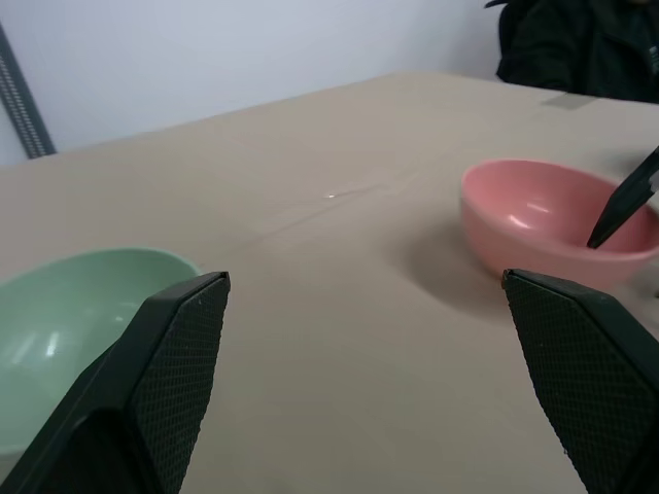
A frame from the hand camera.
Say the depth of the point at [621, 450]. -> 62 mm
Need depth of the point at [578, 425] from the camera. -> 73 mm
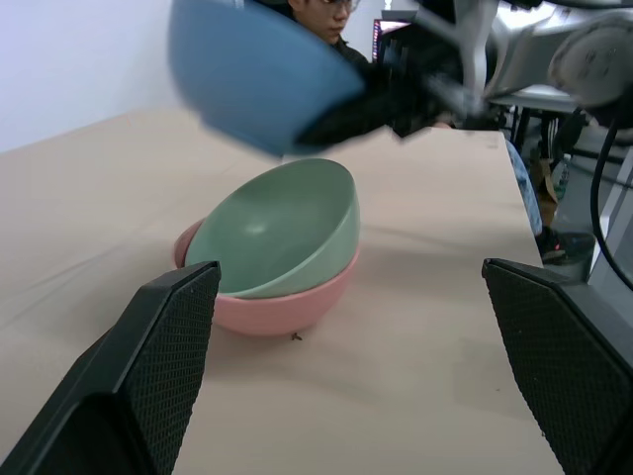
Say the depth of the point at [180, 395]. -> 73 mm
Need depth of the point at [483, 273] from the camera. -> 105 mm
